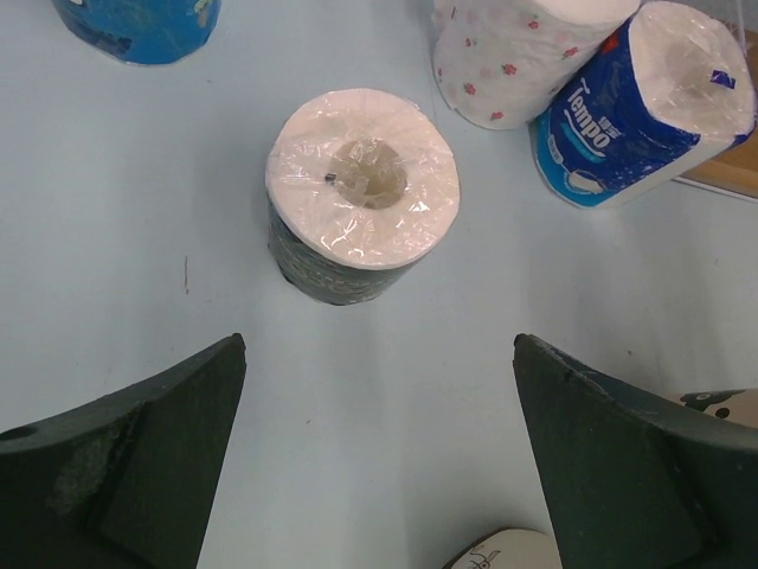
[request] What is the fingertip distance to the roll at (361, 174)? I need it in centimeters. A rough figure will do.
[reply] Around 11 centimeters, I'd say.
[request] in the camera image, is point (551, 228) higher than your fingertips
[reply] Yes.
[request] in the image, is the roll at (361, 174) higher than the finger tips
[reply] Yes.
